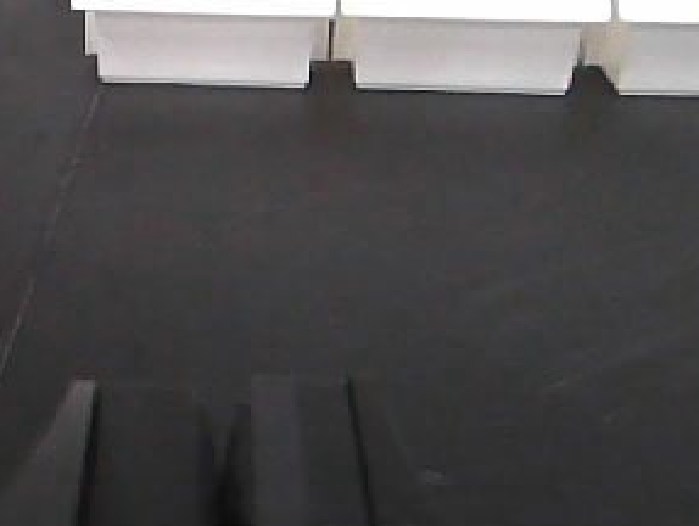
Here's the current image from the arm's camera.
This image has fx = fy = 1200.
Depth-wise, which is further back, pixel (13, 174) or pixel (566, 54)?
pixel (566, 54)
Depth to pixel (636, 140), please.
about 0.677 m
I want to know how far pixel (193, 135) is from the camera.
about 0.649 m
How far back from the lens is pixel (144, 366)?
about 0.451 m
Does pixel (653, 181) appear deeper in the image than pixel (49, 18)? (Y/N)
N
